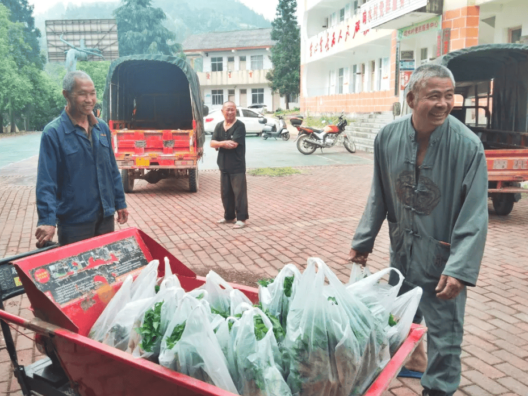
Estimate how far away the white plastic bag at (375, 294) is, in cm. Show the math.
Opposite edges: (385, 268), (385, 326)
True span ≈ 26.4 cm
Apparent span = 326 - 268 = 58 px
Focal length ≈ 470 px
Depth = focal length × true span / apparent span = 470 × 26.4 / 58 = 213.9 cm
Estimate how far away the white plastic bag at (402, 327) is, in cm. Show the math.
Opposite edges: (415, 287), (391, 354)
True span ≈ 31.4 cm
Apparent span = √((415 - 391)² + (354 - 287)²) = 71 px
Depth = focal length × true span / apparent span = 470 × 31.4 / 71 = 207.9 cm
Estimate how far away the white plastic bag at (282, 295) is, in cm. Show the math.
Opposite edges: (292, 263), (275, 317)
True span ≈ 25.2 cm
Apparent span = √((292 - 275)² + (317 - 263)²) = 57 px
Depth = focal length × true span / apparent span = 470 × 25.2 / 57 = 207.8 cm
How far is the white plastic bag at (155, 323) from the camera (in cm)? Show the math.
Opposite edges: (172, 274), (140, 357)
True span ≈ 36.7 cm
Apparent span = √((172 - 140)² + (357 - 274)²) = 89 px
Depth = focal length × true span / apparent span = 470 × 36.7 / 89 = 193.8 cm
